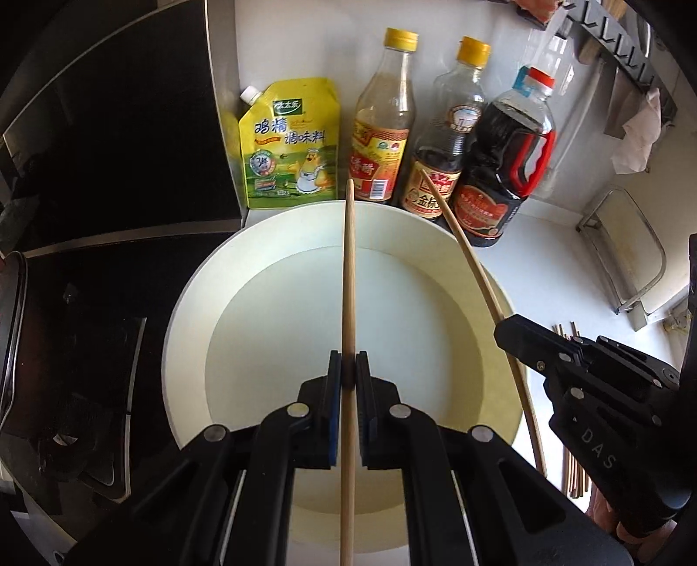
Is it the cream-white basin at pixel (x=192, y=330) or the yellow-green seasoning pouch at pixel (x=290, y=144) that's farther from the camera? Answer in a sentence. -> Of the cream-white basin at pixel (x=192, y=330) and the yellow-green seasoning pouch at pixel (x=290, y=144), the camera is farther from the yellow-green seasoning pouch.
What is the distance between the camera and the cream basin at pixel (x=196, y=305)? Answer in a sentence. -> The cream basin at pixel (x=196, y=305) lies at roughly 19.6 centimetres from the camera.
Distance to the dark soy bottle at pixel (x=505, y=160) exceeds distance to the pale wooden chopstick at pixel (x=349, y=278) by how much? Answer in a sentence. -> The dark soy bottle at pixel (x=505, y=160) is more remote from the camera than the pale wooden chopstick at pixel (x=349, y=278) by 9.9 centimetres.
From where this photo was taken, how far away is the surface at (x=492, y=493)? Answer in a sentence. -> Along the camera's viewing axis, the surface at (x=492, y=493) is 4.4 centimetres out.
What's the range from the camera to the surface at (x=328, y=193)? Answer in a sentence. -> The estimated depth of the surface at (x=328, y=193) from the camera is 34.3 centimetres.
